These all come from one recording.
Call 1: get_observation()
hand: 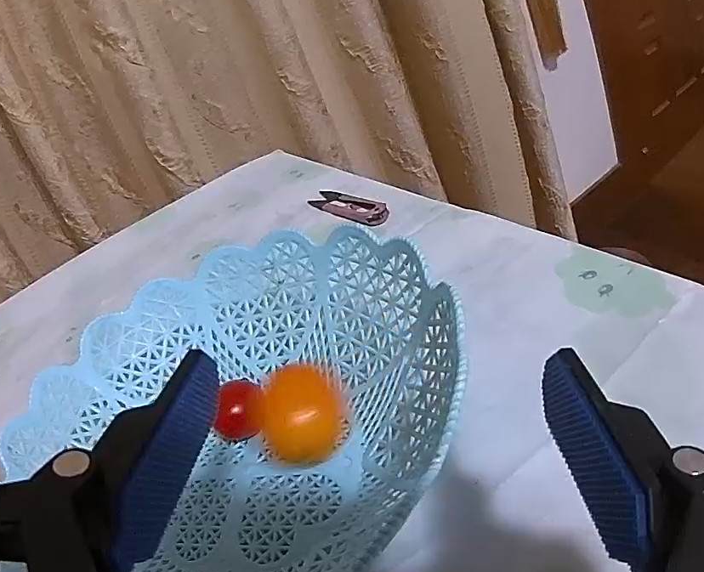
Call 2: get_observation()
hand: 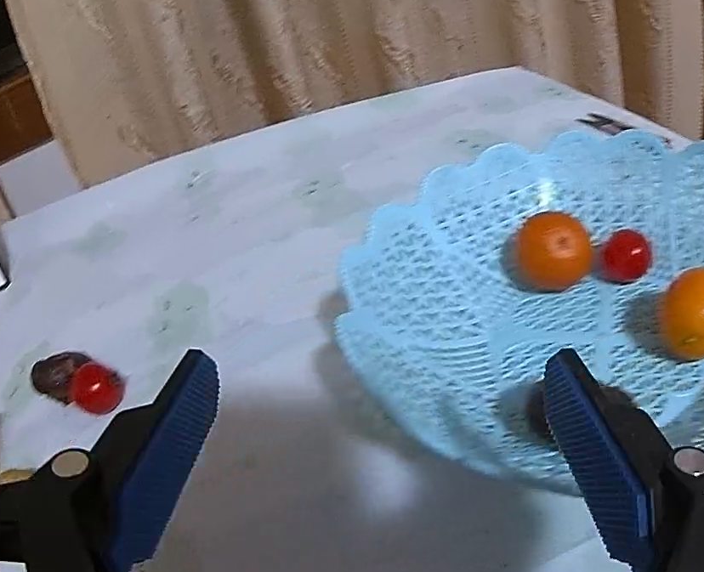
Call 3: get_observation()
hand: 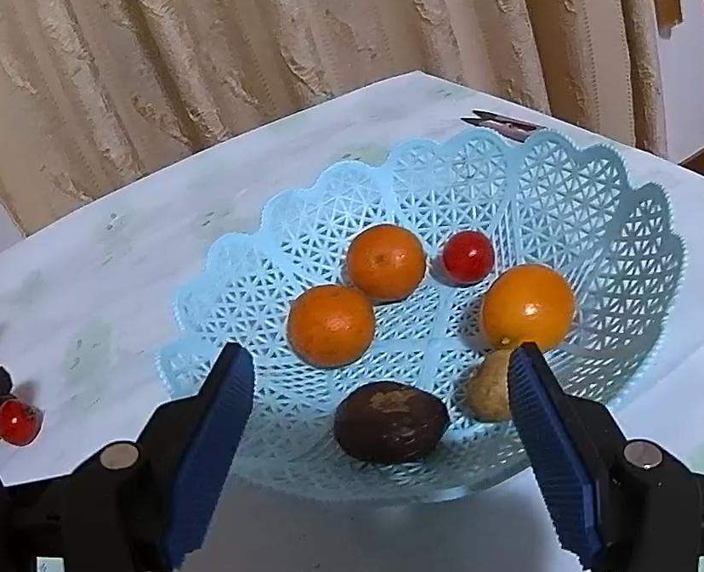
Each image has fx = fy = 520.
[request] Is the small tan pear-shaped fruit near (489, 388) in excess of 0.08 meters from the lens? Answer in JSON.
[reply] {"answer": true}
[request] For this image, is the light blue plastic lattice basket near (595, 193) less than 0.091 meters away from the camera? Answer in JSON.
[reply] {"answer": false}
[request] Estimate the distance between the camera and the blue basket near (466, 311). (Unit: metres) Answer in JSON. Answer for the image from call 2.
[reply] {"answer_m": 0.244}
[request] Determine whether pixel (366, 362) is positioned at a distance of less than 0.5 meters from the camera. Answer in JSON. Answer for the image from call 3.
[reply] {"answer": true}
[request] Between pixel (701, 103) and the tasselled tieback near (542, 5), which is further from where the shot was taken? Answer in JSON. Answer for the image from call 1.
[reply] {"answer": "pixel (701, 103)"}
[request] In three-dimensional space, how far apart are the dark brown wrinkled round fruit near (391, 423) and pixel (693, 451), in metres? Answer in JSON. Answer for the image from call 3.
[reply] {"answer_m": 0.108}
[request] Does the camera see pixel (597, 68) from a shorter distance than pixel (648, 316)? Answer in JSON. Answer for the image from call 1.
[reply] {"answer": false}
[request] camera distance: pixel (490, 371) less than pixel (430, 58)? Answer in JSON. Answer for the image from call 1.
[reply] {"answer": true}
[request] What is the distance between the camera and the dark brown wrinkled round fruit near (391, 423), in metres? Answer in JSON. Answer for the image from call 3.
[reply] {"answer_m": 0.176}
